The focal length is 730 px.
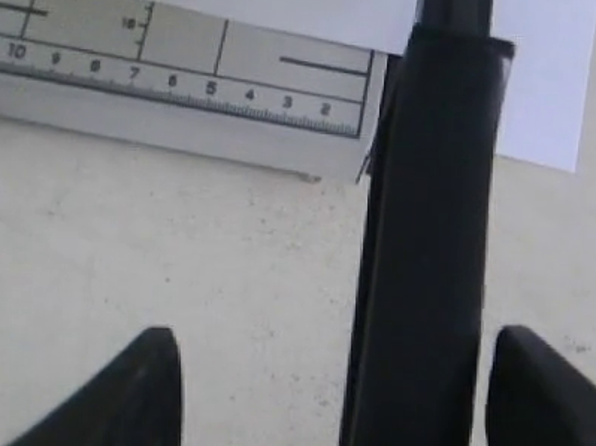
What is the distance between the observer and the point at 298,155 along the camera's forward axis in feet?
0.667

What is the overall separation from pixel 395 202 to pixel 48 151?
14.0 centimetres

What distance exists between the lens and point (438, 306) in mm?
112

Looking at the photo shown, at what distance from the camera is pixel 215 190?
0.223 m

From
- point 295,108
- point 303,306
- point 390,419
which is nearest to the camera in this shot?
point 390,419

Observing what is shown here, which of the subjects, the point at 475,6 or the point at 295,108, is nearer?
the point at 475,6

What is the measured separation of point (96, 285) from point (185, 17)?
8.1cm

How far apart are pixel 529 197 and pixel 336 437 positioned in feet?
0.301

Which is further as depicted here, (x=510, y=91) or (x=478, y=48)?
(x=510, y=91)

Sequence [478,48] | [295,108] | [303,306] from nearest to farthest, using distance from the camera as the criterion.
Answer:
[478,48] → [295,108] → [303,306]

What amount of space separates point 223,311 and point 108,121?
0.062 meters

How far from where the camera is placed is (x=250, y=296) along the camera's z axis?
21.7 cm

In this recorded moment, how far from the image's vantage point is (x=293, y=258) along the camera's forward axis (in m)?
0.219

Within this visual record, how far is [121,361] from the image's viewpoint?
0.104 metres

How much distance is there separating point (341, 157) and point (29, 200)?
94 millimetres

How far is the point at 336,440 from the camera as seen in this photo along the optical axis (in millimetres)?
208

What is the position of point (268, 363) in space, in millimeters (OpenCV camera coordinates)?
(-8, 40, 213)

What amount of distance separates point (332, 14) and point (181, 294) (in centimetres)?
9.0

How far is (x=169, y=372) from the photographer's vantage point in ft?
0.358

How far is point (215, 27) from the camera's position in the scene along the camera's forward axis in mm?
193

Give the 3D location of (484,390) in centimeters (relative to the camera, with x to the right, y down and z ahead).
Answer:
(5.4, 4.8, 21.2)

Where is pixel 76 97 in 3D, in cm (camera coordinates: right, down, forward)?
(-5.6, -3.2, 19.1)

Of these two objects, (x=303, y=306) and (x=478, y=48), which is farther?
(x=303, y=306)
